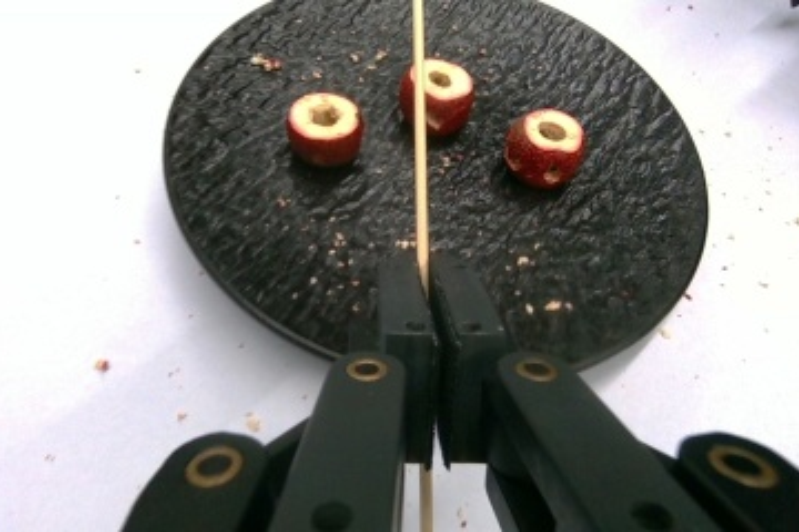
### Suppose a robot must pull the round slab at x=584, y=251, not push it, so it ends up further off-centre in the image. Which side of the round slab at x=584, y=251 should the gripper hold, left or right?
right

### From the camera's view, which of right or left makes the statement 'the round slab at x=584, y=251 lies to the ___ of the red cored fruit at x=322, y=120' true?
right

